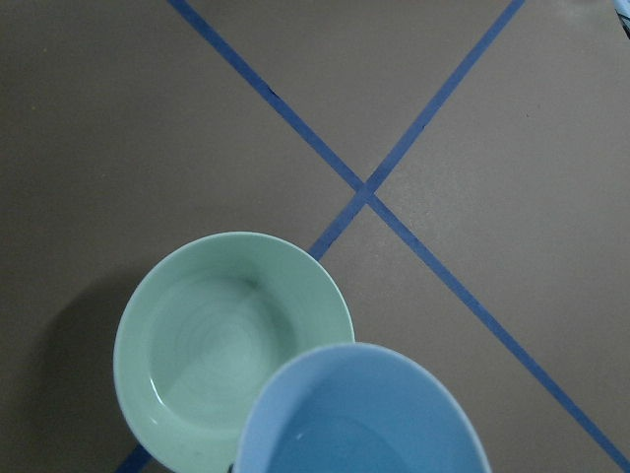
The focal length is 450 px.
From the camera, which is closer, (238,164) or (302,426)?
(302,426)

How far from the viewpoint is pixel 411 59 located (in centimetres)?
37.0

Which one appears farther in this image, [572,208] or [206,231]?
[572,208]

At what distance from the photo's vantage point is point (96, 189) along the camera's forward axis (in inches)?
10.03

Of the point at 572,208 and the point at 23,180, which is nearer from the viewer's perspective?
the point at 23,180

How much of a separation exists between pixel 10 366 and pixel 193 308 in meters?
0.091

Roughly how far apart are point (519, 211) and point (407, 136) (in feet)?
0.387

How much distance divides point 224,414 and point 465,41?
0.357m

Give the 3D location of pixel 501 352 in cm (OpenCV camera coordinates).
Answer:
(14.0, 8.8, 34.0)

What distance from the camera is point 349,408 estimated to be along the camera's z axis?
15.4 centimetres

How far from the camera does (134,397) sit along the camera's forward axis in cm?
21.7

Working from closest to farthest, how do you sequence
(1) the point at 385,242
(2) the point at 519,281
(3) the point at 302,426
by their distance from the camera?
(3) the point at 302,426, (1) the point at 385,242, (2) the point at 519,281

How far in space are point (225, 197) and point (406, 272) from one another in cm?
13.6

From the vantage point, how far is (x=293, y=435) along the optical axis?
15.2 centimetres

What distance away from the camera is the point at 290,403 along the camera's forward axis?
143 millimetres

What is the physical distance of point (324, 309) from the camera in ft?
0.841

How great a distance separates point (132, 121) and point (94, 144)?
2.6 cm

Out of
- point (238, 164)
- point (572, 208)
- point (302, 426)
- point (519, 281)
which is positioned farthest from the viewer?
point (572, 208)

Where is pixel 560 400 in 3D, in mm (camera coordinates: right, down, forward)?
(191, 129, 353)

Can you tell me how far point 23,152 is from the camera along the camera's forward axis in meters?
0.244

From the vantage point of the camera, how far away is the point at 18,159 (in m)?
0.242

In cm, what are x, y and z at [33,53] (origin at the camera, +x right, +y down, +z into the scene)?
(-16.1, -10.3, 25.8)

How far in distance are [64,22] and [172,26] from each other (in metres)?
0.063
